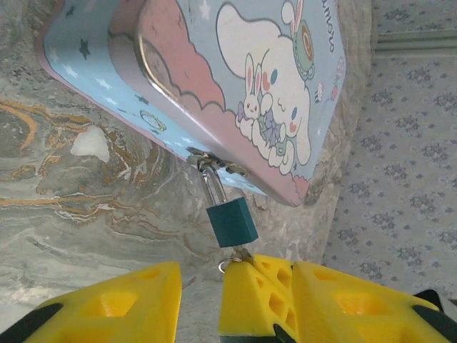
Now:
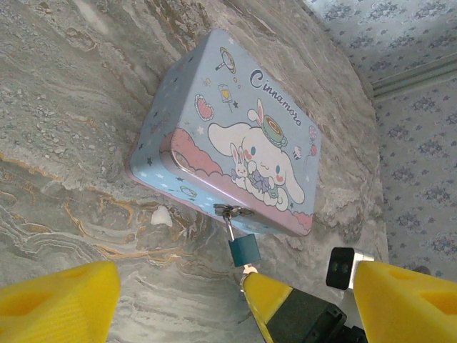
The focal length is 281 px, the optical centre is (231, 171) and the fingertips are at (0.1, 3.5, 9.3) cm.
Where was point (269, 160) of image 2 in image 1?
[288, 97]
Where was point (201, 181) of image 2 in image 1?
[185, 116]
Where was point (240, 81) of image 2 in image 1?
out of view
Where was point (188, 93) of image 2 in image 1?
out of view
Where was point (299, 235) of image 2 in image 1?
[291, 204]
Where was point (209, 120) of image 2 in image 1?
out of view
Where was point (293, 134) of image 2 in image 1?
[323, 64]
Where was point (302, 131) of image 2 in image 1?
[332, 62]
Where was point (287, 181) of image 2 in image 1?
[299, 132]
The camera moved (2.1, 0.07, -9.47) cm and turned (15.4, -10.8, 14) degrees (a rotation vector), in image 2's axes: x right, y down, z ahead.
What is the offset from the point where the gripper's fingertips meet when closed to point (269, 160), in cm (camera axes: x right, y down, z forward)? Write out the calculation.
In image 1: (288, 97)
Lens distortion: small
Without the rotation = (288, 97) rotated by (-15.4, 10.8, -14) degrees = (331, 154)
Disparity in x = 331 − 269 = 62 px
Pixels from centre = 331 − 231 = 100 px
Depth = (focal length × move right − pixels from centre × move ahead) ÷ disparity = (281 × 2.1 − 100 × (-9.47)) ÷ 62 = (590.1 − (-947)) ÷ 62 = 1537.1 ÷ 62 = 24.8 cm
Right of the camera = (x − centre x) × depth ÷ focal length = (269 − 231) × 24.8 ÷ 281 = 3.4 cm
Down from the camera = (y − centre y) × depth ÷ focal length = (160 − 171) × 24.8 ÷ 281 = -1.0 cm
From the fingertips = (right, down, depth) − fingertips = (3.4, -1.0, 24.8) − (0.1, 3.5, 9.3) = (3.3, -4.5, 15.5) cm
Between the fingers? no
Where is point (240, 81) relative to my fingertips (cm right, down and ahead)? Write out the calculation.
In image 1: out of view, so can't triangulate
Depth ≈ 23.6 cm
Right of the camera = (x − centre x) × depth ÷ focal length = (240 − 231) × 23.6 ÷ 281 = 0.8 cm
Down from the camera = (y − centre y) × depth ÷ focal length = (81 − 171) × 23.6 ÷ 281 = -7.6 cm
From the fingertips = (right, down, depth) − fingertips = (0.8, -7.6, 23.6) − (0.1, 3.5, 9.3) = (0.7, -11.1, 14.3) cm
Between the fingers? no
